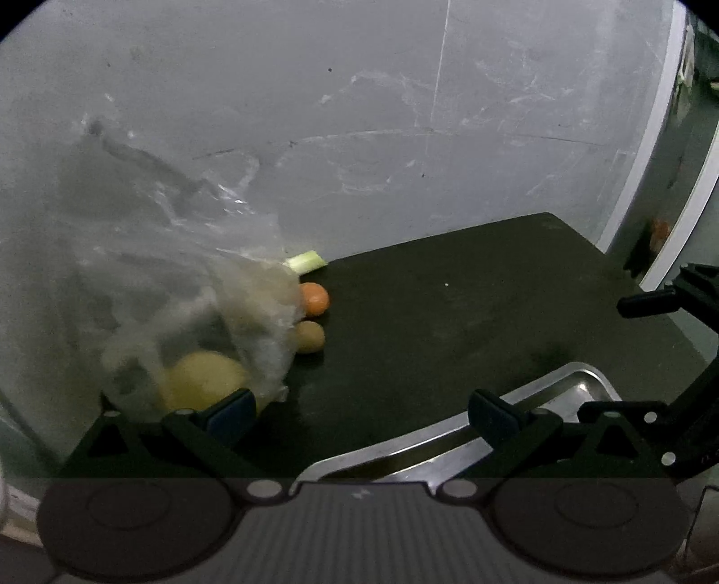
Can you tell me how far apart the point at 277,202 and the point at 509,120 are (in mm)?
302

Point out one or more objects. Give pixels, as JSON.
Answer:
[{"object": "crinkled clear plastic bag", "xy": [180, 310]}]

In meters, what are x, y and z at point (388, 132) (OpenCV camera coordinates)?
(0.024, -0.166, 0.289)

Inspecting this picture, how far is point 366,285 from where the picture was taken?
0.341m

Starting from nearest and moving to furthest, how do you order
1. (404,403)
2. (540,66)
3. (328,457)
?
(328,457), (404,403), (540,66)

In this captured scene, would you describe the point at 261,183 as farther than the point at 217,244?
Yes

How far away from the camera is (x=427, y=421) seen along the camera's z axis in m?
0.243

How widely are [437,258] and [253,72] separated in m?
0.280

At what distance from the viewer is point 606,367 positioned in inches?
11.40

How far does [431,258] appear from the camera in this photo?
382 mm

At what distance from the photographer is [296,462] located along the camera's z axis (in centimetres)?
21.2

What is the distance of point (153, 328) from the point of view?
17.5cm

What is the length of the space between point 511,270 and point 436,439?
0.833ft

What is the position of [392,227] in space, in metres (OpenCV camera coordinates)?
(0.032, -0.089, 0.372)

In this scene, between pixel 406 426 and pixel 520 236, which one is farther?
pixel 520 236

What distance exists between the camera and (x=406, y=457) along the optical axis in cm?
20.9

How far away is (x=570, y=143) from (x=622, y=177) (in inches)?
14.25

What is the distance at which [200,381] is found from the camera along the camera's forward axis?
18.7 centimetres
